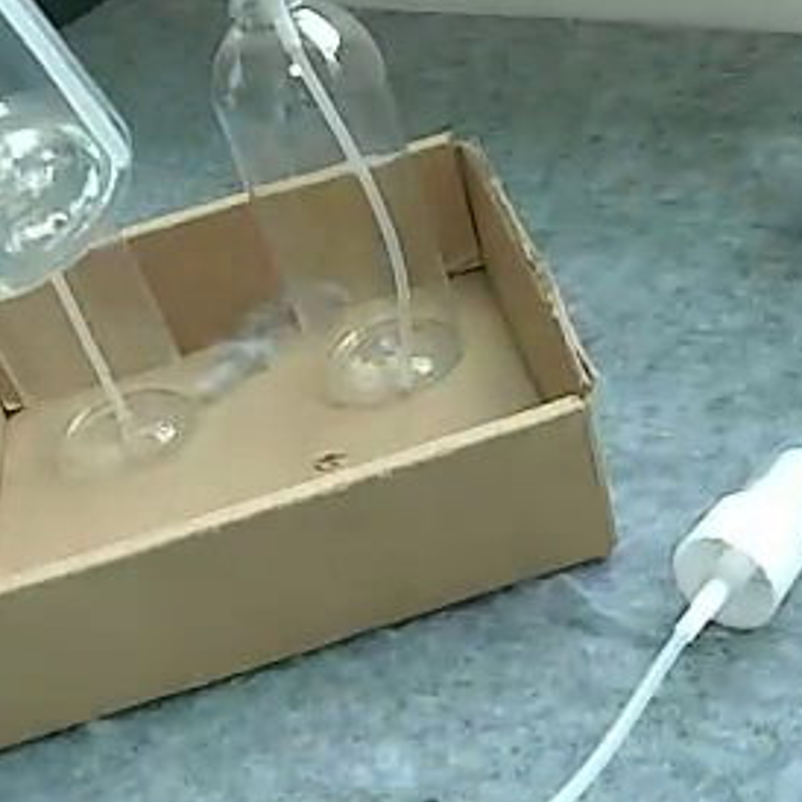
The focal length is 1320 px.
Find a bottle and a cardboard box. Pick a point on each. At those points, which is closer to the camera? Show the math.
Bottle: pixel (300, 80), depth ≈ 30.1 cm
Cardboard box: pixel (27, 601), depth ≈ 25.6 cm
Comparison: 25.6 < 30.1
Closer: cardboard box
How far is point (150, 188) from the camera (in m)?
0.50
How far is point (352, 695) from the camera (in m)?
0.28
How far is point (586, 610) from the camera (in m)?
0.28
